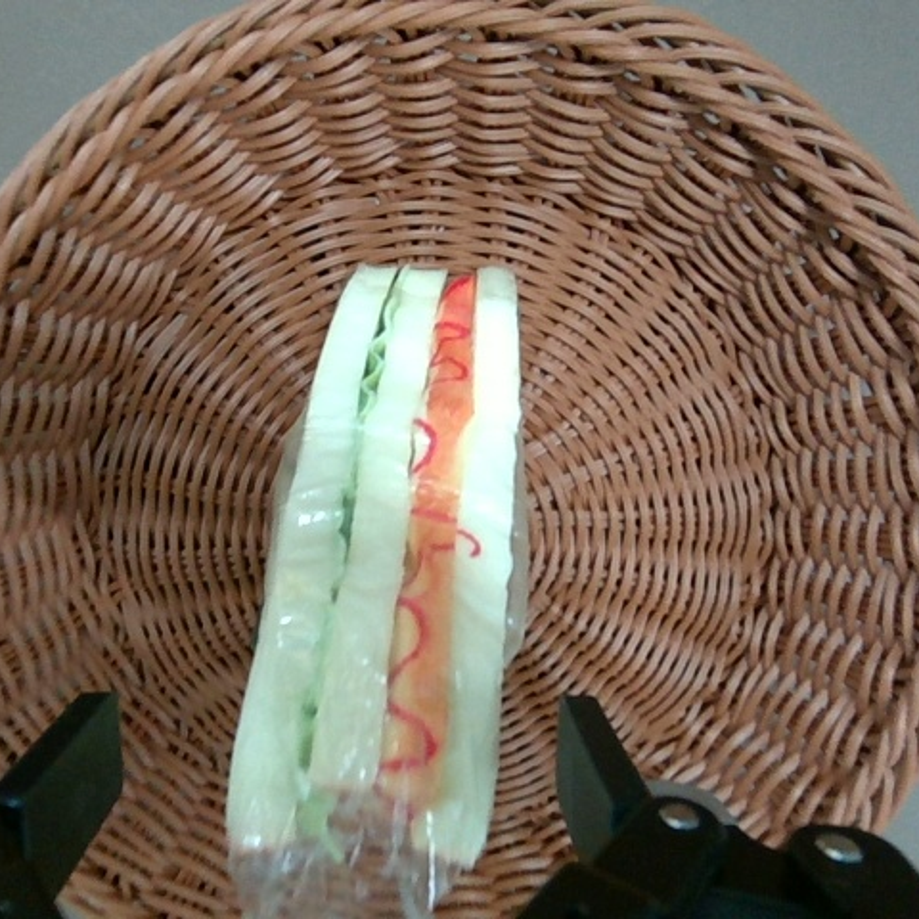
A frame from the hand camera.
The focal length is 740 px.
The wedge near (389, 588) — how much sideways and how much up or down to line up? Answer: right: 1.0 centimeters, up: 3.0 centimeters
I'd like the distance from the camera to the wedge near (389, 588). Answer: 15.0 centimeters
